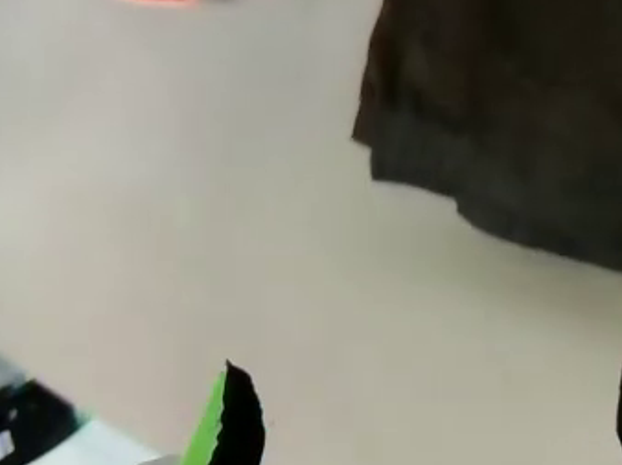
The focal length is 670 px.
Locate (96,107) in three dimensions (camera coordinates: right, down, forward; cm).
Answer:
(-13.9, -7.7, 41.4)

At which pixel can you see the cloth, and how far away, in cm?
(597,30), 21.9 cm

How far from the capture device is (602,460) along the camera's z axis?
27.6cm

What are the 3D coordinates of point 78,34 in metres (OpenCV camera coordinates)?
(-0.155, -0.125, 0.410)

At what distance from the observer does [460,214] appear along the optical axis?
27.4 centimetres

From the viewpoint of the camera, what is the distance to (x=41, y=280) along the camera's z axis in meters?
0.505

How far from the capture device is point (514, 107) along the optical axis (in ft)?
0.802

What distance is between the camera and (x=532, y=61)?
23.7 centimetres

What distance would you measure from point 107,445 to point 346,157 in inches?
19.36

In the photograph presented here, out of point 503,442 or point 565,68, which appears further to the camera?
point 503,442

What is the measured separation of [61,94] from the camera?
0.434m

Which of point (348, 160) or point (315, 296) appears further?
point (315, 296)

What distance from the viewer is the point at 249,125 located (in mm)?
342

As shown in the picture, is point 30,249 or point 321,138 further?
point 30,249

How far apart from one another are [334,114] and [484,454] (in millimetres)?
181

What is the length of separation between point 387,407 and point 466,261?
9.5 cm

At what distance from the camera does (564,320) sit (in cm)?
27.1
